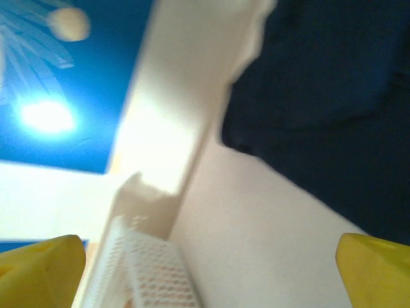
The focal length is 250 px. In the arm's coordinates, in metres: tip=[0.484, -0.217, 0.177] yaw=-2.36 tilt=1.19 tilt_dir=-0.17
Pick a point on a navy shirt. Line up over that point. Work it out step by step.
Navy shirt: at (333, 96)
Spot straight below the gripper: (393, 251)
Gap right in the picture: about -0.005 m
Gap up in the picture: about 0.125 m
Picture right, in the arm's axes = (cos(yaw), sin(yaw)) = (cos(-2.36), sin(-2.36)) = (-0.710, -0.704)
Picture up, in the arm's axes = (-sin(yaw), cos(yaw)) = (0.704, -0.710)
Move = gap right * picture right + gap up * picture up = -0.005 * (-0.710, -0.704) + 0.125 * (0.704, -0.710) = (0.092, -0.085) m
Goal = tip + move = (0.484, -0.217) + (0.092, -0.085) = (0.576, -0.302) m
Distance to move = sqrt(0.092^2 + (-0.085)^2) = 0.125 m
Lined up before the move (within 0.02 m)? 0.125 >= 0.02, so no
